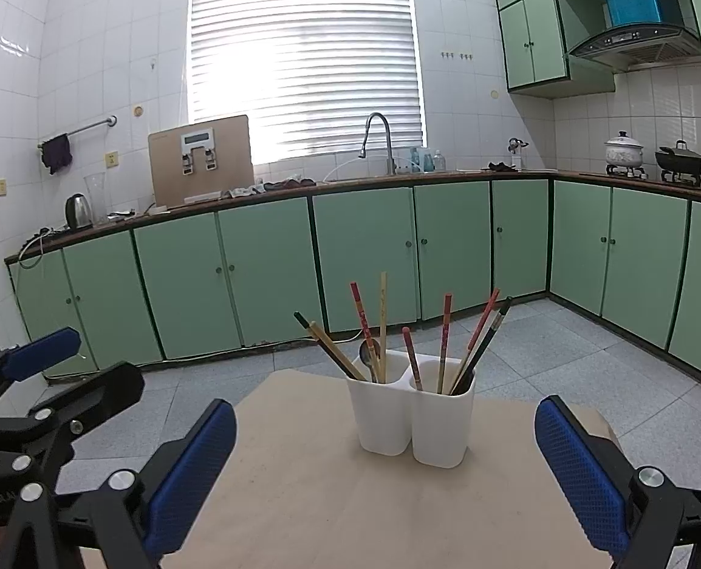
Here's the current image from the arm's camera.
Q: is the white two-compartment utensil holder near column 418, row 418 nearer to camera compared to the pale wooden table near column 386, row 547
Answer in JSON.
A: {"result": false}
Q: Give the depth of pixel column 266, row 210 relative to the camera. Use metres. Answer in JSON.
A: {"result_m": 1.66}
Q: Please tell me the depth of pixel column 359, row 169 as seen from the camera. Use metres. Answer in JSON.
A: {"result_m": 2.24}
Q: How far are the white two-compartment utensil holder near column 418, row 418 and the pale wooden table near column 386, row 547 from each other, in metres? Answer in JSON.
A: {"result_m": 0.16}
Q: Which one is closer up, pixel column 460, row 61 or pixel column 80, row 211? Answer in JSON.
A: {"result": "pixel column 80, row 211"}
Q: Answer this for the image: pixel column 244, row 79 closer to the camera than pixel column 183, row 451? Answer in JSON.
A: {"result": false}
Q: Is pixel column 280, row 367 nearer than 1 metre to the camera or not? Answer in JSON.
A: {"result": false}
